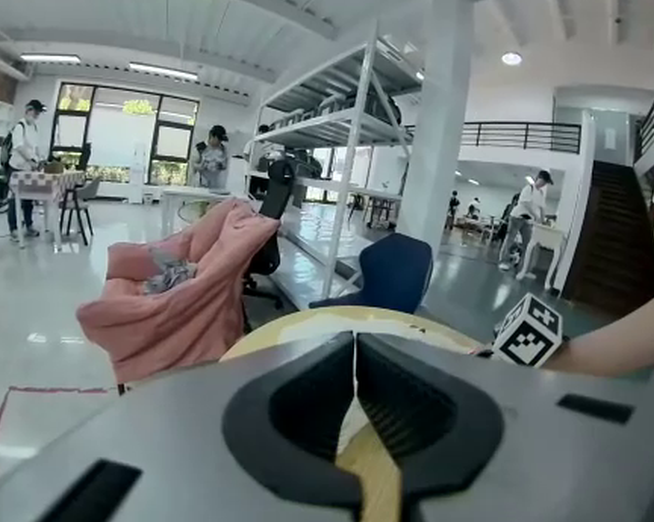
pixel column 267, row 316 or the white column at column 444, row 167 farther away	pixel column 267, row 316
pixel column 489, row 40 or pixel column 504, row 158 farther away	pixel column 504, row 158
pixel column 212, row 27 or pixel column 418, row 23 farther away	pixel column 212, row 27
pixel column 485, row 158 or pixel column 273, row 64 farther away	pixel column 485, row 158
